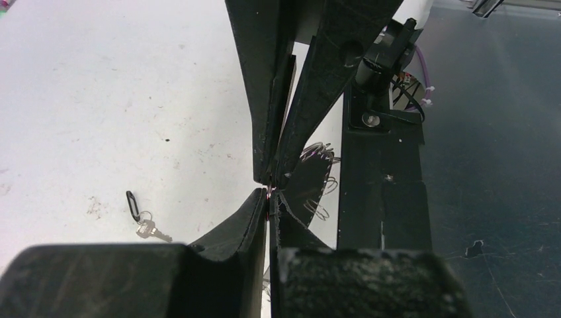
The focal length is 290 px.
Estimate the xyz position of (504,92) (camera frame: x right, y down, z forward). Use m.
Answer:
(0.425, -0.132, 0.533)

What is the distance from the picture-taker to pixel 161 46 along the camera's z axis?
1.833 feet

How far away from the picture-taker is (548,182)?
452 millimetres

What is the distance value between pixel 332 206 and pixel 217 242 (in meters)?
0.36

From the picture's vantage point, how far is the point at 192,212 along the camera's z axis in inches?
16.22

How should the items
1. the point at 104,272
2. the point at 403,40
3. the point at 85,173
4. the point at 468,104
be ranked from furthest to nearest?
the point at 468,104 > the point at 85,173 > the point at 403,40 > the point at 104,272

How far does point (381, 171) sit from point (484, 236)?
170 mm

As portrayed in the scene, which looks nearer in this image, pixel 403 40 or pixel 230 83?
pixel 403 40

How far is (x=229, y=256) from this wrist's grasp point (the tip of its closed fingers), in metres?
0.08

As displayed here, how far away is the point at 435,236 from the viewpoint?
40.7 centimetres

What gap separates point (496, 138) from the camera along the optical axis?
48.7cm

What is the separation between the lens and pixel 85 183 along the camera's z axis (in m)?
0.43

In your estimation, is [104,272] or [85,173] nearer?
[104,272]

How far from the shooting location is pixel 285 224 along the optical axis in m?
0.10

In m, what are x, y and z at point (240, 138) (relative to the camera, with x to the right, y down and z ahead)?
(-0.063, -0.039, 0.470)

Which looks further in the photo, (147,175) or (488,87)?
(488,87)

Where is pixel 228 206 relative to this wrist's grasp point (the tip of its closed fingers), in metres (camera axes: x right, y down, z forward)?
(-0.068, 0.047, 0.269)

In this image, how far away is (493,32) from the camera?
607mm

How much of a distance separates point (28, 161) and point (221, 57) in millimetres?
360

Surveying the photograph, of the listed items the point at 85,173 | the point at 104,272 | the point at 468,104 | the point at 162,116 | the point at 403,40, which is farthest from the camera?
the point at 468,104

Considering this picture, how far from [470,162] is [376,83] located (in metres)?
0.20

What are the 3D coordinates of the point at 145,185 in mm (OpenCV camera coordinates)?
(-200, 34, 428)

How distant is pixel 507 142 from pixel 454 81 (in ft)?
0.48

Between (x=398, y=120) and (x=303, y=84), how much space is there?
43.0 centimetres

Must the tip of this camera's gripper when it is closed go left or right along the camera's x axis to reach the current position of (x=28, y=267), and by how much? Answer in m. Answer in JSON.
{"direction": "left", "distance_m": 0.023}

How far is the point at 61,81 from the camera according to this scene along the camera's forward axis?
1.683ft

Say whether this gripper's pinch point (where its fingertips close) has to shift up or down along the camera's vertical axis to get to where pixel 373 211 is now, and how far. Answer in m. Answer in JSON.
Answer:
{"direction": "down", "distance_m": 0.054}
